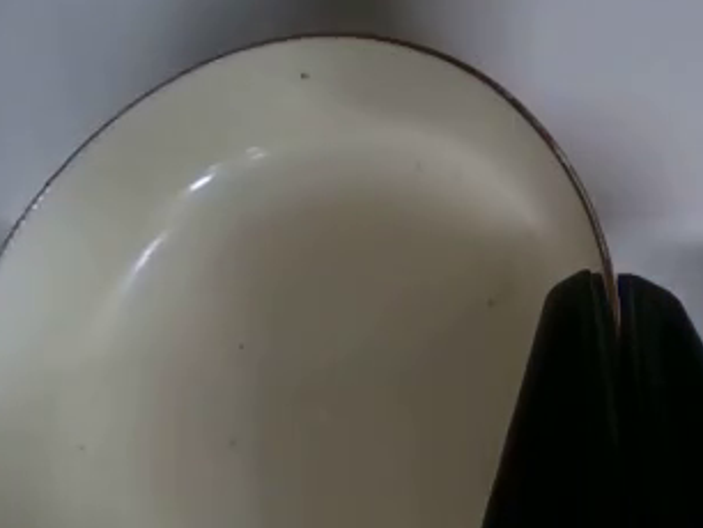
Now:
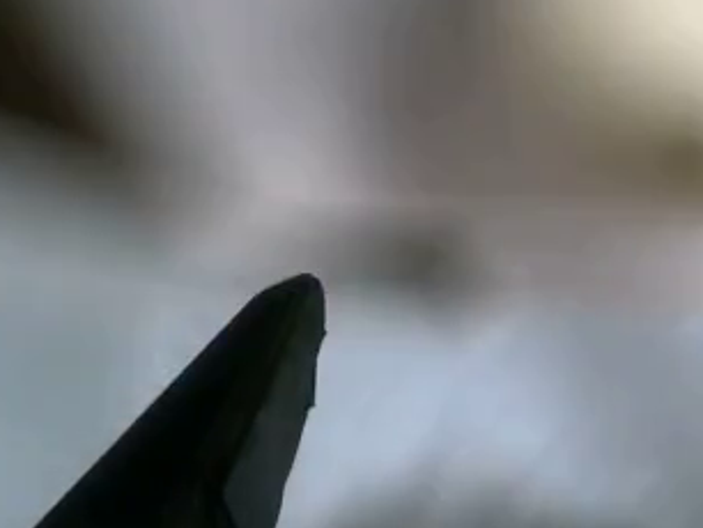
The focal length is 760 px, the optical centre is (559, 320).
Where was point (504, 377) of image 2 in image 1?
hidden
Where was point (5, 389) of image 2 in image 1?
out of view
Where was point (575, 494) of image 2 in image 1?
out of view
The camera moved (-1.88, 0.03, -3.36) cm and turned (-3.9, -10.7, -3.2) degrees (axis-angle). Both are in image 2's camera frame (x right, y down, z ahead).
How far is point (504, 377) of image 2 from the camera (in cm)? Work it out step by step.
Match in image 1: hidden, so can't triangulate
Depth ≈ 68.9 cm
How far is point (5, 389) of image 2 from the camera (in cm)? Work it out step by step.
Match in image 1: out of view, so can't triangulate
Depth ≈ 63.4 cm
